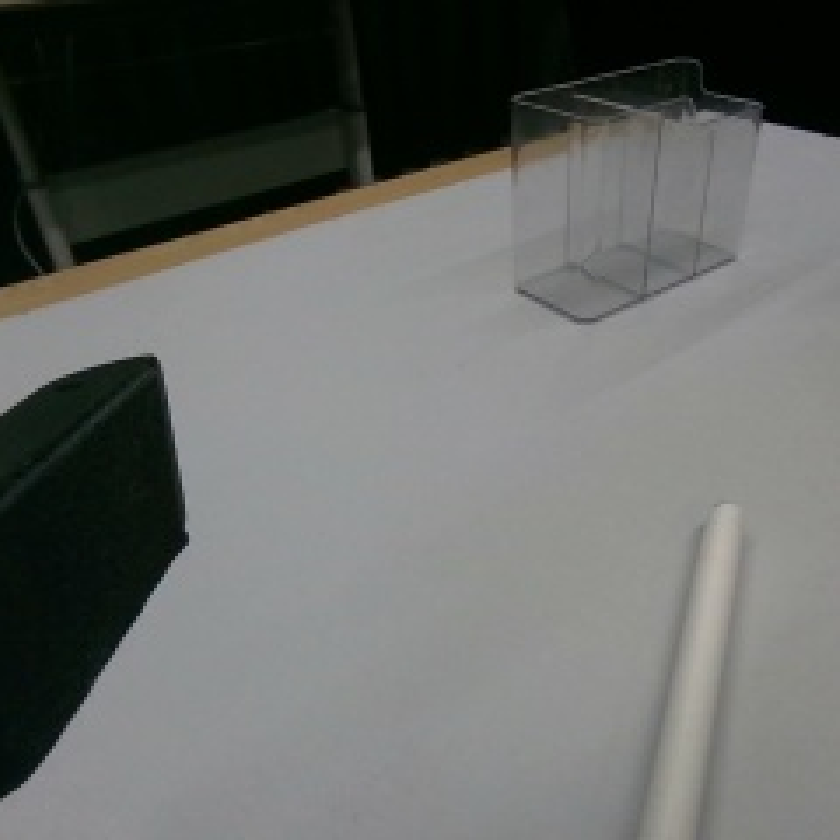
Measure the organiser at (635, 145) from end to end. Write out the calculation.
Physical span: about 13.0 cm
Edges: (637, 68), (637, 299)
Span in the image = 299 - 68 = 231 px
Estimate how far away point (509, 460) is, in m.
0.299
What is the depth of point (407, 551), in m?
0.259
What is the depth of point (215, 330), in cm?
39.8
